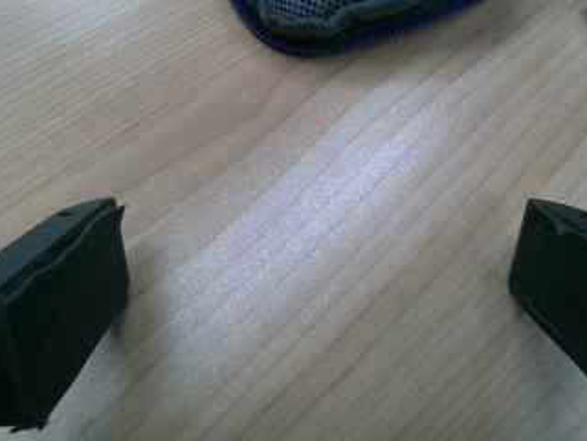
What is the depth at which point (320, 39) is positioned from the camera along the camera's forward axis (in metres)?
0.120

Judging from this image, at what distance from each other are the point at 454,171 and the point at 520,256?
34 millimetres

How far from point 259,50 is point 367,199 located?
0.060 meters

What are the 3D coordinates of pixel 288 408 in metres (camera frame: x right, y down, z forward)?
(-0.001, 0.042, 0.088)

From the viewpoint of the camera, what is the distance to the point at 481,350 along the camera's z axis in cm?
9.3

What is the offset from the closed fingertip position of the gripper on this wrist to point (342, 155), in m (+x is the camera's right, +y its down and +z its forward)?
(0.004, -0.020, 0.001)

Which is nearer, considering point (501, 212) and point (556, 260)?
point (556, 260)

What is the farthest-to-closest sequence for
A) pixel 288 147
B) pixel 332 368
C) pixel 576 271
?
pixel 288 147, pixel 332 368, pixel 576 271

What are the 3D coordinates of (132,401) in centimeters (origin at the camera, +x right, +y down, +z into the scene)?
(-3.6, 4.0, 8.8)

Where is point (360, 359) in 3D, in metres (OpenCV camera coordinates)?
(0.015, 0.032, 0.092)

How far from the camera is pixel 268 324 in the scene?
0.094 meters

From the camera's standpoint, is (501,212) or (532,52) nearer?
(501,212)

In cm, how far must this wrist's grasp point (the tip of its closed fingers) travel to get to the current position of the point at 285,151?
2.5

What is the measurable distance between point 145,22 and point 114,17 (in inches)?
0.43

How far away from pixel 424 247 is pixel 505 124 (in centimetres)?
4.8

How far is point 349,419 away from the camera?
8.7 centimetres

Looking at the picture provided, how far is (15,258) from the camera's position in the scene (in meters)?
0.061

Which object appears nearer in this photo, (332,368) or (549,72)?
(332,368)

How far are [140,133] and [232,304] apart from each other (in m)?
0.057

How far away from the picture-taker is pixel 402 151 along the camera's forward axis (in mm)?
113

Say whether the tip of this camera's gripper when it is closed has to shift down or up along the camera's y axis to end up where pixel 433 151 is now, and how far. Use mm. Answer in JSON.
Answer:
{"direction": "up", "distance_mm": 22}

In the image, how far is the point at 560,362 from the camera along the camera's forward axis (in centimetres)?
9.2

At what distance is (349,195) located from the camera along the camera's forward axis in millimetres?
107

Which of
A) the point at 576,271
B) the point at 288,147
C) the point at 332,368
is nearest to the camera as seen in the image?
the point at 576,271

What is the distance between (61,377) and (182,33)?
0.352 ft

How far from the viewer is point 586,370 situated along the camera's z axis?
70 millimetres

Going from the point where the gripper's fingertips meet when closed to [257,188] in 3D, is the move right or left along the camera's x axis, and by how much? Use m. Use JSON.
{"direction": "left", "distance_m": 0.020}
